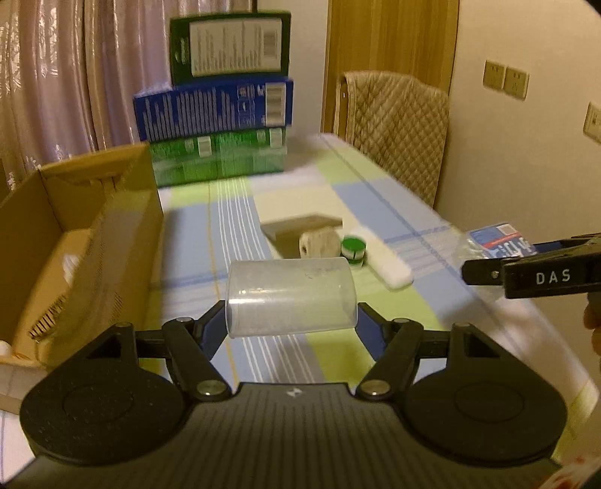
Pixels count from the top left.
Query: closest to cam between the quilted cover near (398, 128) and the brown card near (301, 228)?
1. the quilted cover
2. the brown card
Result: 2. the brown card
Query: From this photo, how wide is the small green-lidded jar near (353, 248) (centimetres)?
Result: 3.0 centimetres
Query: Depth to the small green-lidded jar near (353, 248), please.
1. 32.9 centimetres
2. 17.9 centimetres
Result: 1. 32.9 centimetres
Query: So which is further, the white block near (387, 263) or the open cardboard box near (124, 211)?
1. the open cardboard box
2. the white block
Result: 2. the white block
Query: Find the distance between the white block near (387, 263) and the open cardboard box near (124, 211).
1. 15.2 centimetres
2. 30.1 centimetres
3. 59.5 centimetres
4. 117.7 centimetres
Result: 2. 30.1 centimetres
